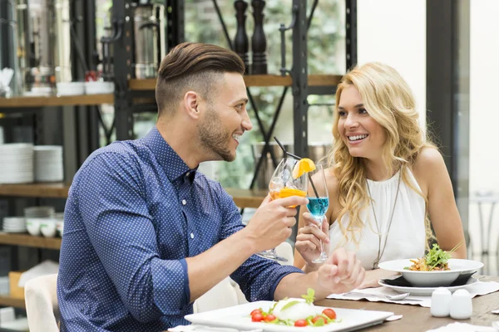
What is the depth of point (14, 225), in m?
5.056
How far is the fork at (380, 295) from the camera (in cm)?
285.6
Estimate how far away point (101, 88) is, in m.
4.561
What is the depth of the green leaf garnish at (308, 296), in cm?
251.6
